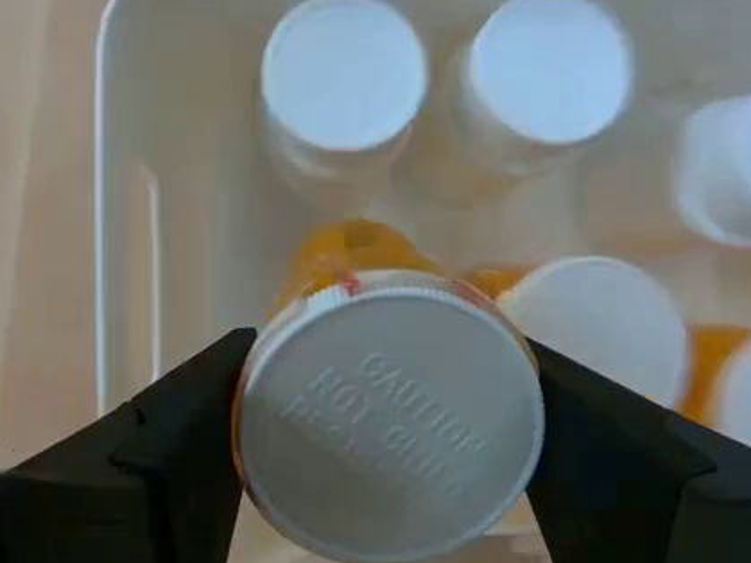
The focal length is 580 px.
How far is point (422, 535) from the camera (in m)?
0.089
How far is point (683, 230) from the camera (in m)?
0.209
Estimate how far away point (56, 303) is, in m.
0.195
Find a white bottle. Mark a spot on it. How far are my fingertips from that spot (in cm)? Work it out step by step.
Where the fingertips would meet: at (388, 365), depth: about 11.0 cm
White bottle: at (538, 81), depth: about 13.3 cm
Forward = object depth - fingertip depth = 13.3 - 11.0 = 2.3 cm
Right of the fingertips: about 3.7 cm
Down from the fingertips: about -6.1 cm
Total distance = sqrt(forward^2 + right^2 + down^2) = sqrt(2.3^2 + 3.7^2 + (-6.1)^2) = 7.5 cm
